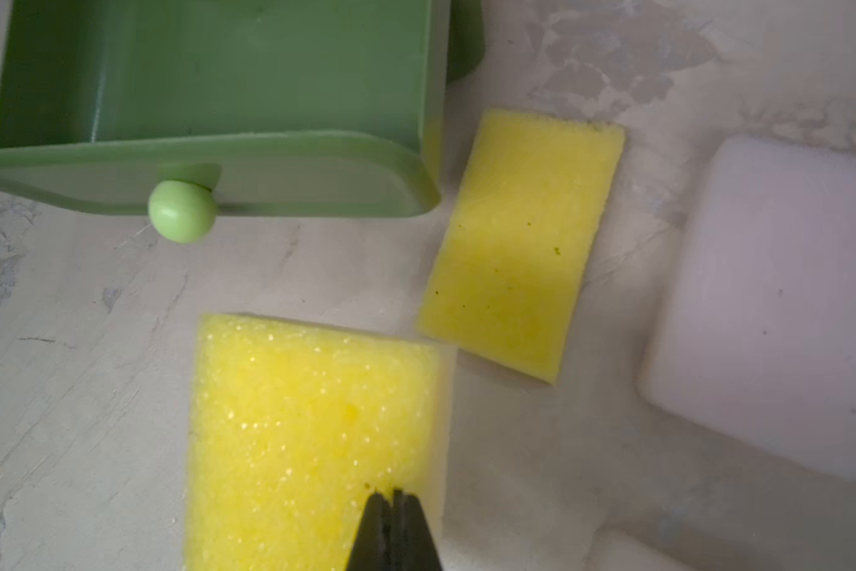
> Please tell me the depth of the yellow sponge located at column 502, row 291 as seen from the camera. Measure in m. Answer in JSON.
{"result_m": 0.199}
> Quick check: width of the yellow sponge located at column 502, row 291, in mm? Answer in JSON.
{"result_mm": 65}
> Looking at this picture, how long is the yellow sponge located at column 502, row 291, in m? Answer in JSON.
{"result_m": 0.115}
